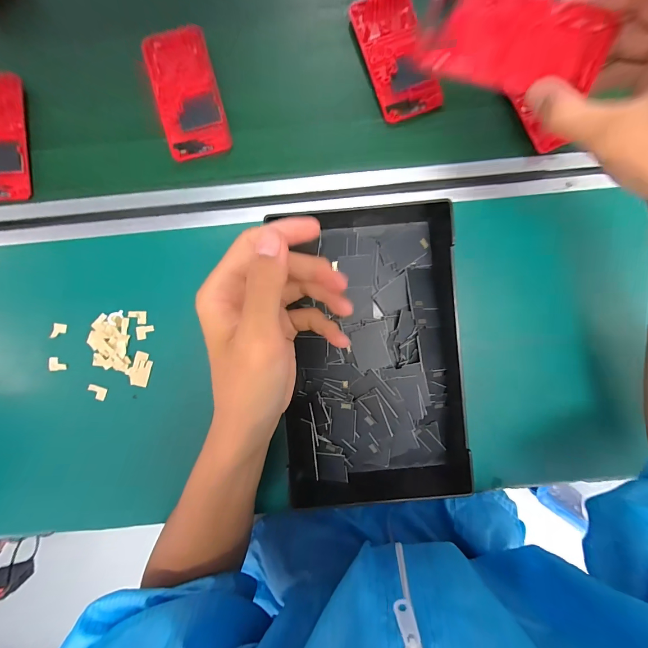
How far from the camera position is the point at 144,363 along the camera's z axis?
0.322m

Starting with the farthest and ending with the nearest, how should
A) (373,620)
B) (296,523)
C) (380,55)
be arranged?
(296,523)
(380,55)
(373,620)

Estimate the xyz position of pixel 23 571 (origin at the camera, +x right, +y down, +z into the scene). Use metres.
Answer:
(-0.725, 0.599, 0.762)

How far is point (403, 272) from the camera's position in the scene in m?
0.305

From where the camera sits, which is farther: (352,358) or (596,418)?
(596,418)

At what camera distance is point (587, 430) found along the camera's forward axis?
331 mm

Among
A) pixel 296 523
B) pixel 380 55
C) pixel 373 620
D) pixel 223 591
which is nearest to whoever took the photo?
pixel 373 620

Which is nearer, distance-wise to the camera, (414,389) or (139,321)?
(414,389)

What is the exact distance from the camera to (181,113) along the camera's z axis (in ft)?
1.030

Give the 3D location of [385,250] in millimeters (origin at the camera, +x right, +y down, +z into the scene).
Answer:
(60, -73, 310)

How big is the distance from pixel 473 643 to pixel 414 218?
0.314 metres

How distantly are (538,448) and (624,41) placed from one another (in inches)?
13.56

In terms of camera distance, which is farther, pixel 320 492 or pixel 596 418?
pixel 596 418

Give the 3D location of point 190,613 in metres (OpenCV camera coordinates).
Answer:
(-0.088, 0.190, 0.207)

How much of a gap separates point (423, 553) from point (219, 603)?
0.531 ft

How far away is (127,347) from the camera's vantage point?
32.4 cm

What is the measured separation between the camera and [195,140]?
316 millimetres

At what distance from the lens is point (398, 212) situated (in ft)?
1.030

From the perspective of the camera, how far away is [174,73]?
0.315 meters

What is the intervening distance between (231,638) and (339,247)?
0.314 m

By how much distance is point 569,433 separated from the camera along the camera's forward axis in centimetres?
33.4

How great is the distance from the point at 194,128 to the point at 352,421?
1.070 ft

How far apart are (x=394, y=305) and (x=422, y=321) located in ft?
0.100
